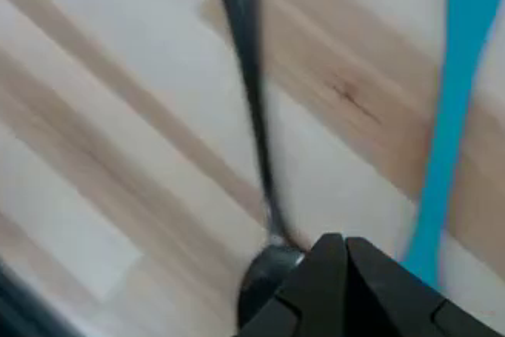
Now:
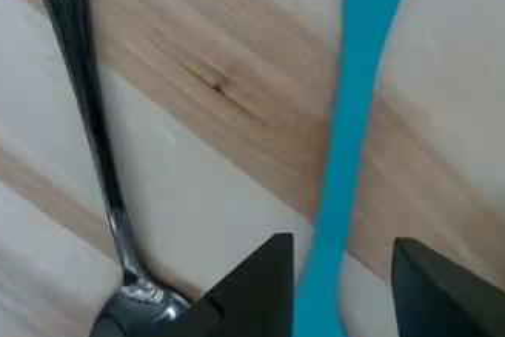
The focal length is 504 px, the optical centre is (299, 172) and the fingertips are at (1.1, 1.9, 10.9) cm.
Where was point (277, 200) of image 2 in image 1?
[389, 184]
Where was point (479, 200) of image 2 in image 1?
out of view
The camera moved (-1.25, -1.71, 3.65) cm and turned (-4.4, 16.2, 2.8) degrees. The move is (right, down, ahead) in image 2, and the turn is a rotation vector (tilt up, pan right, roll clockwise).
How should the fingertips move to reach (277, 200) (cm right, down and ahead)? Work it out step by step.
In image 1: (389, 184)
Lens distortion: small
With the camera's turn undone = (389, 184) rotated by (4.4, -16.2, -2.8) degrees = (245, 144)
Disparity in y = 144 - 200 = -56 px
Pixels from centre = 144 - 172 = -28 px
Depth = (focal length × move down - pixels from centre × move ahead) / disparity = (504 × (-1.71) - (-28) × 3.65) / (-56) = (-861.84 - (-102.2)) / (-56) = -759.64 / (-56) = 13.6 cm
Right of the camera = (x - centre x) × depth / focal length = (277 - 299) × 13.6 / 504 = -0.6 cm
Down from the camera = (y - centre y) × depth / focal length = (200 - 172) × 13.6 / 504 = 0.8 cm
Offset = (right, down, depth) - fingertips = (-0.6, 0.8, 13.6) - (1.1, 1.9, 10.9) = (-1.7, -1.1, 2.7) cm
Is that point where the fingertips would close? no
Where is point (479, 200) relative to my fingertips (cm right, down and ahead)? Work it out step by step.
In image 1: out of view, so can't triangulate
Depth by eye ≈ 14.2 cm
Right of the camera = (x - centre x) × depth / focal length = (479 - 299) × 14.2 / 504 = 5.1 cm
Down from the camera = (y - centre y) × depth / focal length = (200 - 172) × 14.2 / 504 = 0.8 cm
Offset = (right, down, depth) - fingertips = (5.1, 0.8, 14.2) - (1.1, 1.9, 10.9) = (4.0, -1.1, 3.3) cm
Is that point where the fingertips would close? no
